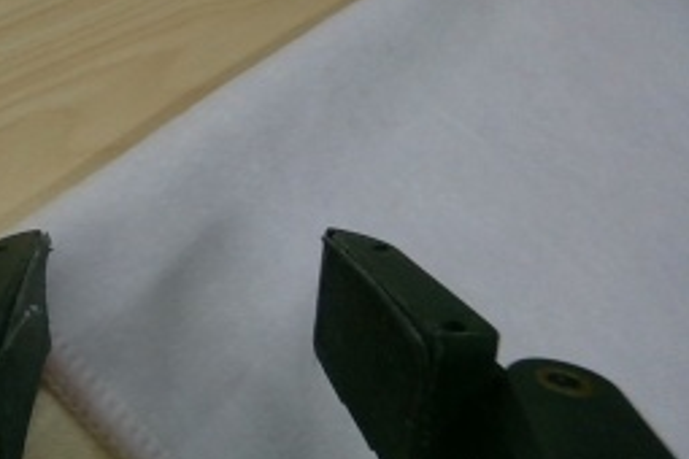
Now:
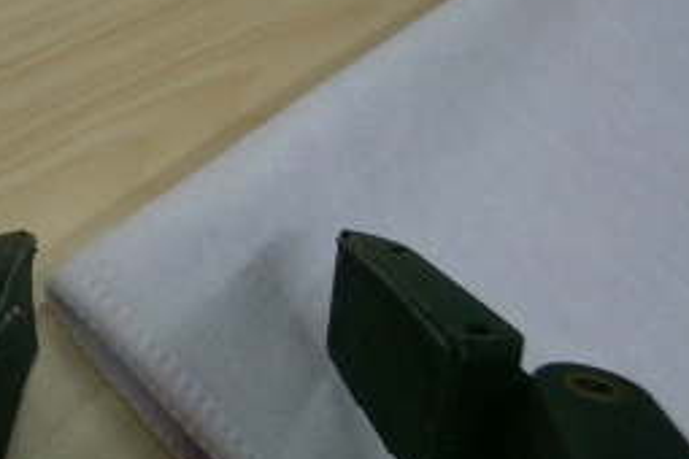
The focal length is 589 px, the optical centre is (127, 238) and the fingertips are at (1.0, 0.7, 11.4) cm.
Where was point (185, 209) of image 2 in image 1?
[98, 200]
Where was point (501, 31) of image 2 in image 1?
[415, 24]
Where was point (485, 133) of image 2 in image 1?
[395, 121]
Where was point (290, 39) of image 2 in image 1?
[218, 19]
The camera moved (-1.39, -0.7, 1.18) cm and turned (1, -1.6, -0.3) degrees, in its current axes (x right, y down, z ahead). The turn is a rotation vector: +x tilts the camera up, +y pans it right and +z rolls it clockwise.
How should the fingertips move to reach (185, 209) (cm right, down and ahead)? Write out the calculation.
Same point in image 1: (98, 200)
Lens distortion: small
With the camera's turn undone = (98, 200) rotated by (-1, 1.6, 0.3) degrees = (115, 210)
Shift in x = 115 - 185 = -70 px
Pixels from centre = 115 - 127 = -12 px
Depth = (focal length × move right - pixels from centre × move ahead) / shift = (589 × (-1.39) - (-12) × 1.18) / (-70) = (-818.71 - (-14.16)) / (-70) = -804.55 / (-70) = 11.5 cm
Right of the camera = (x - centre x) × depth / focal length = (185 - 127) × 11.5 / 589 = 1.1 cm
Down from the camera = (y - centre y) × depth / focal length = (209 - 238) × 11.5 / 589 = -0.6 cm
From the fingertips = (right, down, depth) - fingertips = (1.1, -0.6, 11.5) - (1.0, 0.7, 11.4) = (0.1, -1.3, 0.1) cm
Between the fingers? maybe
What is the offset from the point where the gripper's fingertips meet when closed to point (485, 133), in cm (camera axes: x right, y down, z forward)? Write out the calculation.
Same point in image 1: (395, 121)
Lens distortion: small
With the camera's turn undone = (395, 121) rotated by (-1, 1.6, 0.3) degrees = (415, 132)
Shift in x = 415 - 485 = -70 px
Pixels from centre = 415 - 127 = 288 px
Depth = (focal length × move right - pixels from centre × move ahead) / shift = (589 × (-1.39) - 288 × 1.18) / (-70) = (-818.71 - 339.84) / (-70) = -1158.55 / (-70) = 16.6 cm
Right of the camera = (x - centre x) × depth / focal length = (485 - 127) × 16.6 / 589 = 10.1 cm
Down from the camera = (y - centre y) × depth / focal length = (133 - 238) × 16.6 / 589 = -3.0 cm
From the fingertips = (right, down, depth) - fingertips = (10.1, -3.0, 16.6) - (1.0, 0.7, 11.4) = (9.1, -3.7, 5.2) cm
Between the fingers? no
